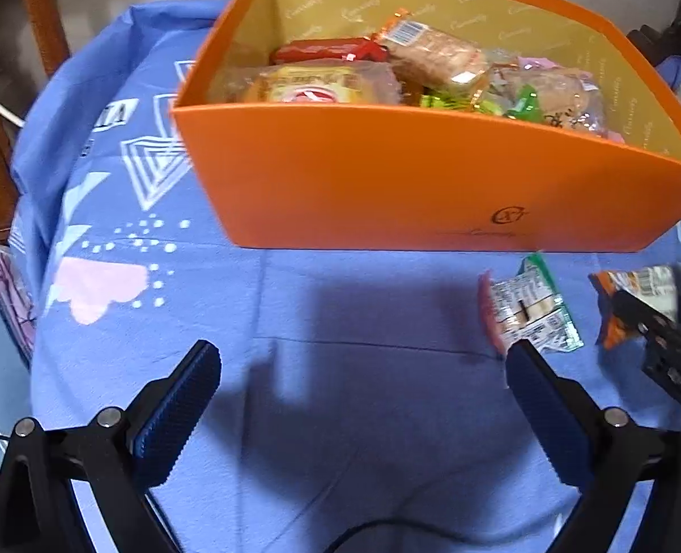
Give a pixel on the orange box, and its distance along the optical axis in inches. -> <425, 180>, 5.9in
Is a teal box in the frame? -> no
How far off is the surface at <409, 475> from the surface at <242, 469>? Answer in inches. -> 3.6in
